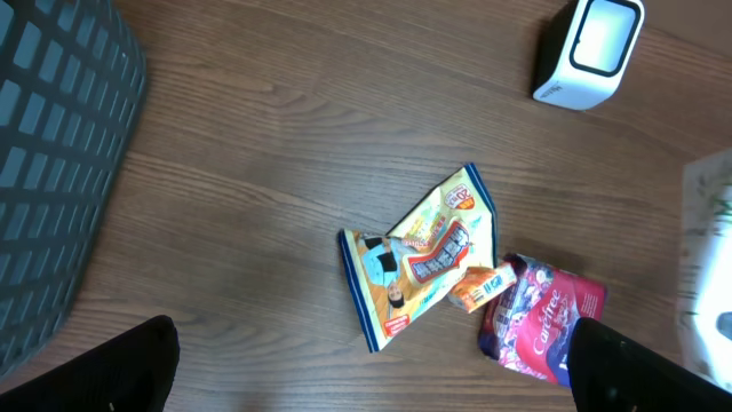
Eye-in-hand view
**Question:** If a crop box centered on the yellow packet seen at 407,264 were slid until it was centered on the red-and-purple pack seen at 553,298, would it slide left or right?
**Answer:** right

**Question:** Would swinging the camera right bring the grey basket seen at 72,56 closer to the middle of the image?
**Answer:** no

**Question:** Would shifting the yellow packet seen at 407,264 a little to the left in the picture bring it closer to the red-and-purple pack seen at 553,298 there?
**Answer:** no

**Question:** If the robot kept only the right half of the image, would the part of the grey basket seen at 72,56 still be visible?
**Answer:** no

